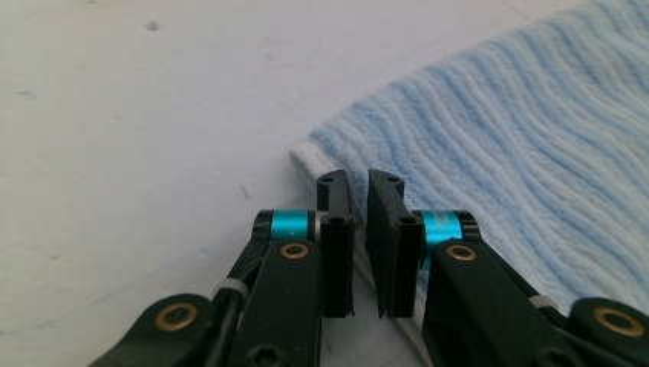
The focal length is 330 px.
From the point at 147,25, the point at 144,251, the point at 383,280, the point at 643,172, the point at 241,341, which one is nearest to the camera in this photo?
the point at 241,341

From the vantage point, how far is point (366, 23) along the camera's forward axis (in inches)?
6.85

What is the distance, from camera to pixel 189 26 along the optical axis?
160 mm

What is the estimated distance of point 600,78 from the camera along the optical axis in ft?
0.538

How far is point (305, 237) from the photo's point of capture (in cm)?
8.0

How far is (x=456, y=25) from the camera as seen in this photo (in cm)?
18.2

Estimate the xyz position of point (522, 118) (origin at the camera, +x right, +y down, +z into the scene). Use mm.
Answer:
(84, -28, 141)

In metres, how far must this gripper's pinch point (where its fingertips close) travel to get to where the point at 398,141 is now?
0.028

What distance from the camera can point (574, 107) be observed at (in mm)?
151

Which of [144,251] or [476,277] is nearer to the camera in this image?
[476,277]

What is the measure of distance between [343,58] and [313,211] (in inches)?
3.95

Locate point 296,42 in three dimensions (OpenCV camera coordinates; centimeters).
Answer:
(-1.4, -6.9, 16.1)

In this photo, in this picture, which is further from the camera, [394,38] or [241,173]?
[394,38]

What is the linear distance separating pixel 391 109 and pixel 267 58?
0.213ft

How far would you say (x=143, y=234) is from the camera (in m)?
0.106

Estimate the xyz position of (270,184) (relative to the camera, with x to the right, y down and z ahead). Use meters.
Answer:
(-0.020, 0.000, 0.120)

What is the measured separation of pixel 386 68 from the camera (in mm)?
158

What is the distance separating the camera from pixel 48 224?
0.345 feet

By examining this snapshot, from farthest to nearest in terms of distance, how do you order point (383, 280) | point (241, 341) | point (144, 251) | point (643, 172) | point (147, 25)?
point (147, 25) > point (643, 172) > point (144, 251) > point (383, 280) > point (241, 341)

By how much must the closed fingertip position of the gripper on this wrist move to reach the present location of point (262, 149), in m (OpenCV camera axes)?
(-0.033, -0.021, 0.014)

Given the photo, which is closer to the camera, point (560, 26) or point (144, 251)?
point (144, 251)

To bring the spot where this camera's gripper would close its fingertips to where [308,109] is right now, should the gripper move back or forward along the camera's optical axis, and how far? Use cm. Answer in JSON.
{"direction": "forward", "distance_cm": 2.7}

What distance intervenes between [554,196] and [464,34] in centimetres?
10.8

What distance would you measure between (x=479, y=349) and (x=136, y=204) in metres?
0.108

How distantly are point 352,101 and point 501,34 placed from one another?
9.7 cm

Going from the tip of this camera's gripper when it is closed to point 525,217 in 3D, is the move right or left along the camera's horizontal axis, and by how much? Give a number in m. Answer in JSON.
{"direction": "right", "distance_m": 0.054}

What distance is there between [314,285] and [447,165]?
0.246 ft
